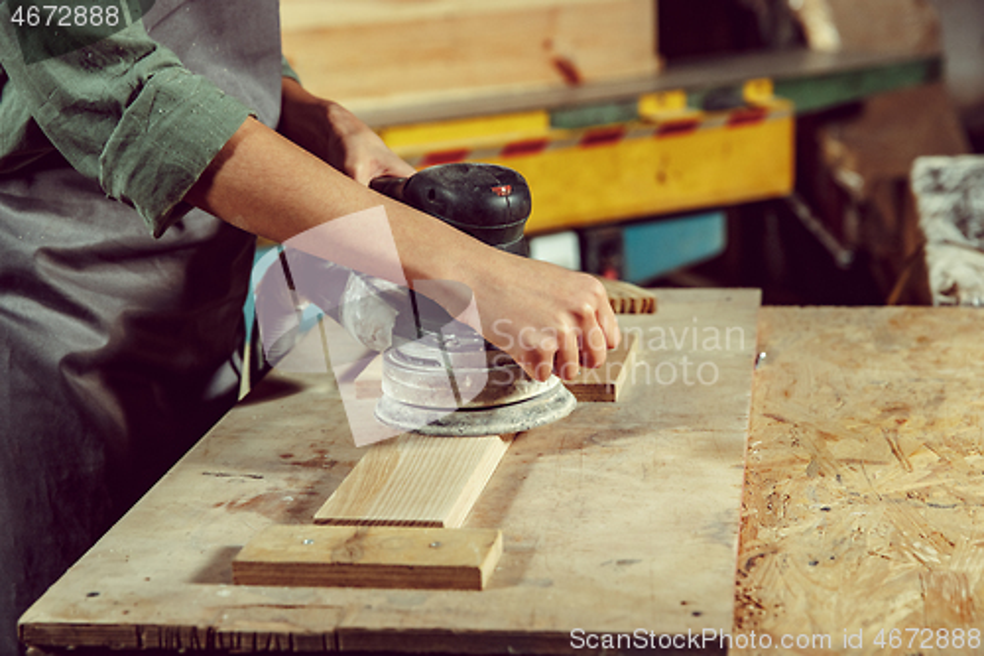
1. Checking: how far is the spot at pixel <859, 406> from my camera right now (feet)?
4 ft.
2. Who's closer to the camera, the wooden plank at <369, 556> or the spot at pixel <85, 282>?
The wooden plank at <369, 556>.
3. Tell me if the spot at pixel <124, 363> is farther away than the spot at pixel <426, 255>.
Yes.
